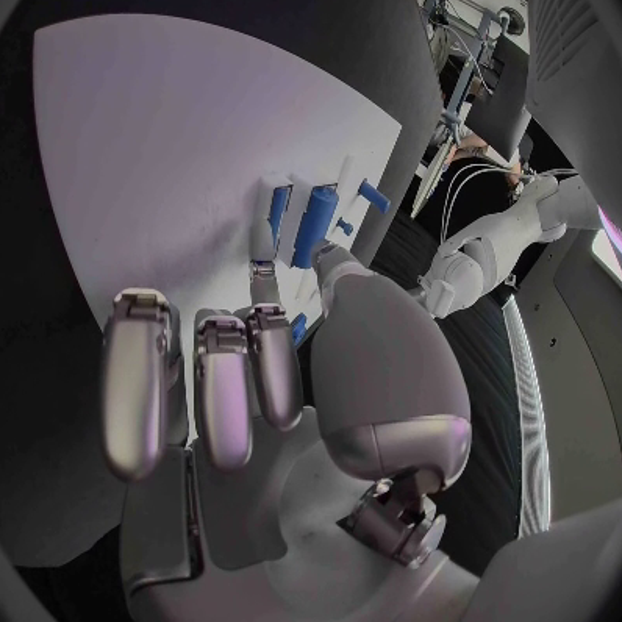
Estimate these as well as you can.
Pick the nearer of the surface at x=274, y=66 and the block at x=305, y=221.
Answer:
the surface at x=274, y=66
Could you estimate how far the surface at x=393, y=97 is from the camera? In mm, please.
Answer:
204 mm
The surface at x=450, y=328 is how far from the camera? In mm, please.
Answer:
1404 mm
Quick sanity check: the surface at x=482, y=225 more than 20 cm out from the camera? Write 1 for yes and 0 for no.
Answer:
1
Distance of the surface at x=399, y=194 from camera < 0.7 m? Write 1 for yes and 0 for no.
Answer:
1
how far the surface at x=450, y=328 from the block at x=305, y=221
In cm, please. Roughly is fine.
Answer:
164 cm
